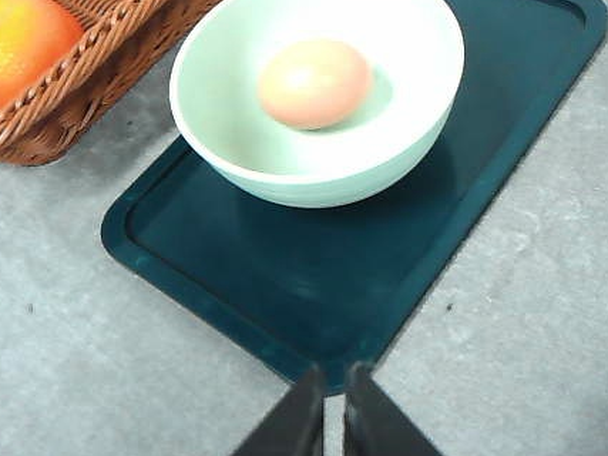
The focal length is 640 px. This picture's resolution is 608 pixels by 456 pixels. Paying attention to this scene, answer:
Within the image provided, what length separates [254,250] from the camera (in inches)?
12.50

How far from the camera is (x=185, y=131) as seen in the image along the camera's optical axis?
0.919 feet

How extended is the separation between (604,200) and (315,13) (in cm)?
17.1

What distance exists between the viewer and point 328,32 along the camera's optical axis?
13.25 inches

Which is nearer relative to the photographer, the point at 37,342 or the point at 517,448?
the point at 517,448

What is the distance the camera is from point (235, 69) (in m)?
0.328

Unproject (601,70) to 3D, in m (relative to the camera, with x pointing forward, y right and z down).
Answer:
(0.337, 0.158, -0.084)

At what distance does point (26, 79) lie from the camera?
0.335 m

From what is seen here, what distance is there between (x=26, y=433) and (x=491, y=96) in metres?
0.279

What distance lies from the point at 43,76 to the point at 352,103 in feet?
0.488

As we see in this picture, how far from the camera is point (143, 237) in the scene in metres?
0.334

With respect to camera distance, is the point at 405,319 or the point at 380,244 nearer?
the point at 405,319

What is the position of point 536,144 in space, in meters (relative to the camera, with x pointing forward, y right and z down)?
(0.322, 0.117, -0.042)

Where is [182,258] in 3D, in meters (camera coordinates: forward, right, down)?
(0.323, -0.060, 0.015)

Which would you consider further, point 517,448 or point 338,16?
point 338,16

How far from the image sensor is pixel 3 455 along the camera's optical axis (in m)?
0.291

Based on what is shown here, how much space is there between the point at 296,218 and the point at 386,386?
3.77 inches

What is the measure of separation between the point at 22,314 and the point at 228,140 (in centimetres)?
13.5

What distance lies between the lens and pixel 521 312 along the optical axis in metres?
0.279

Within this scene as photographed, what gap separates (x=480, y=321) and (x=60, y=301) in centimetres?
20.4

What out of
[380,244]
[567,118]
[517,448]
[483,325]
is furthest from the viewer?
[567,118]

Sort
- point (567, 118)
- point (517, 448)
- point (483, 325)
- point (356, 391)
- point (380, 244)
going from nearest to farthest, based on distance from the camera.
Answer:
1. point (356, 391)
2. point (517, 448)
3. point (483, 325)
4. point (380, 244)
5. point (567, 118)

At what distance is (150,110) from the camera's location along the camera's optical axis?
384mm
